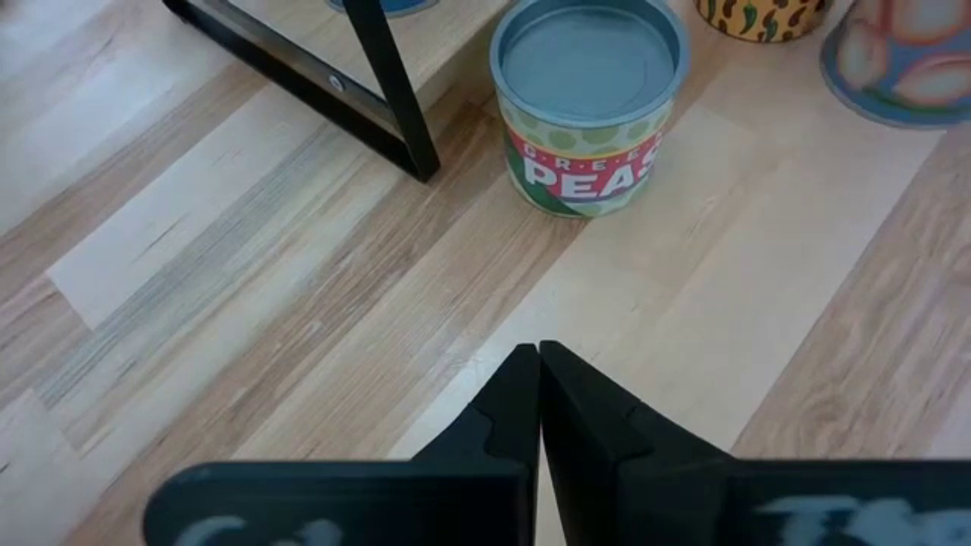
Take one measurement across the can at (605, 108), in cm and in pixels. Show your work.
Actual size ≈ 5.4 cm
Edge pixels: (501, 108), (671, 108)
Size in the image = 671 − 501 = 170 px
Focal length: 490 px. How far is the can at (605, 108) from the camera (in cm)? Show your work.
Depth = focal length × actual size / size in the image = 490 × 5.4 / 170 = 15.6 cm
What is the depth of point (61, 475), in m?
0.183
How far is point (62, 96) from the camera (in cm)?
26.2
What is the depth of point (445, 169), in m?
0.217
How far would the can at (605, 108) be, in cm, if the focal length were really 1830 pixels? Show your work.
Depth = focal length × actual size / size in the image = 1830 × 5.4 / 170 = 58.1 cm
